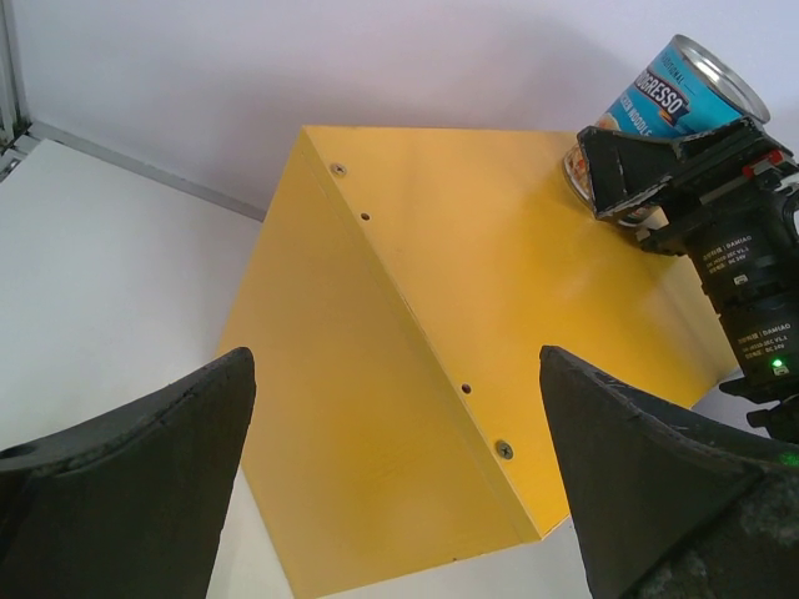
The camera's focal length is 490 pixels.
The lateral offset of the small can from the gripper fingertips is 18.8 cm right.
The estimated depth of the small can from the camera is 31.2 cm.
